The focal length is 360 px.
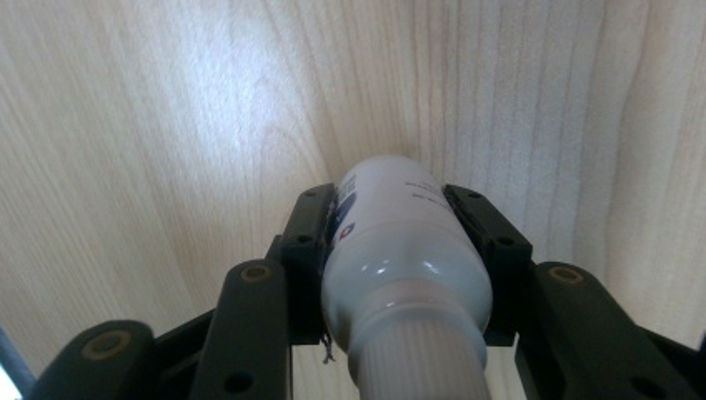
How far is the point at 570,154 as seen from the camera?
12.0 cm

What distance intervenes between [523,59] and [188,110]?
10.3cm

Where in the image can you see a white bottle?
(400, 250)

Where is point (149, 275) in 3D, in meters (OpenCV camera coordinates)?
(-0.077, 0.029, 0.136)

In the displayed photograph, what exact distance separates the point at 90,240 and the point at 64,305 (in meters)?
0.034

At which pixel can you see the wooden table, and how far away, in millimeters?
(167,125), 114 millimeters

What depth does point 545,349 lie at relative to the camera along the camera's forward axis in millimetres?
65

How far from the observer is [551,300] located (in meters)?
0.063

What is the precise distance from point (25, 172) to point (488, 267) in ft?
0.475

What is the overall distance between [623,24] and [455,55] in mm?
49

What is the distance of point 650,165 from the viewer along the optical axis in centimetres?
12.2

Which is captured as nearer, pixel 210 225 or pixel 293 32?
pixel 293 32

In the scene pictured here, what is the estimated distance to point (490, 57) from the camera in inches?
4.24

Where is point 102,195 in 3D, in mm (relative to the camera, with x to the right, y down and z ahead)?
(-85, -1, 123)

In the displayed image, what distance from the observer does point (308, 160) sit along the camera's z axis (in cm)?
11.9

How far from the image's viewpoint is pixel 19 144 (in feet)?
0.377

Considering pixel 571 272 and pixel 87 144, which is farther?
pixel 87 144

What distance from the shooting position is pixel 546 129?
117 mm

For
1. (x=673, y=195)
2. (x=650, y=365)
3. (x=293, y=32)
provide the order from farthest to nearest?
1. (x=673, y=195)
2. (x=293, y=32)
3. (x=650, y=365)
